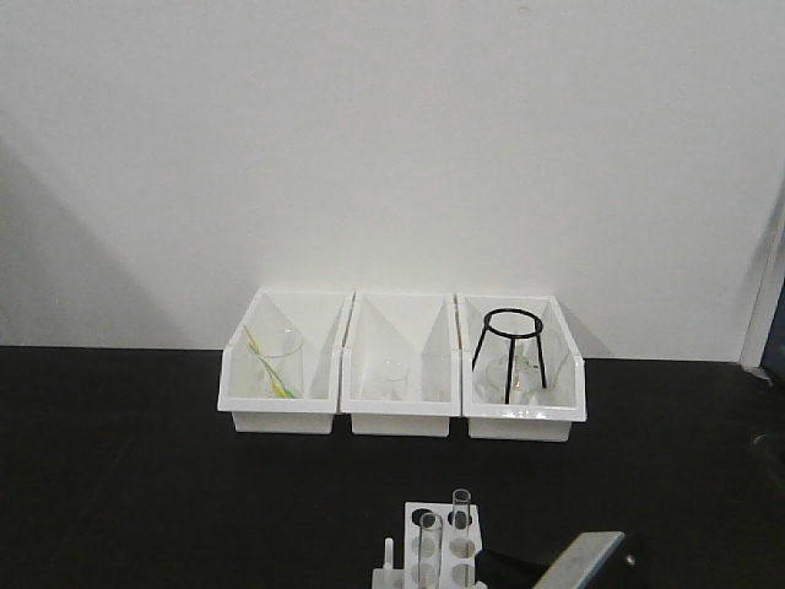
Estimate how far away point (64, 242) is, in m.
0.950
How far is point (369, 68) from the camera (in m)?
0.823
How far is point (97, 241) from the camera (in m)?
0.949
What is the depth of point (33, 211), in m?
0.922
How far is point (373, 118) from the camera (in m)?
0.850
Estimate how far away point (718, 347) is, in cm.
97.2
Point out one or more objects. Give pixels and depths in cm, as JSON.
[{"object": "black metal tripod stand", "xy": [539, 322], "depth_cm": 93.9}, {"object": "small clear glass beaker", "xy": [391, 376], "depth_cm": 92.6}, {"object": "clear glass flask", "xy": [523, 388], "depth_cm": 89.0}]
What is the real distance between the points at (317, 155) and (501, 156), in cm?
26.4
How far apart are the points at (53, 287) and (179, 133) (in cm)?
34.5
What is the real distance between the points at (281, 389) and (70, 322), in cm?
40.6
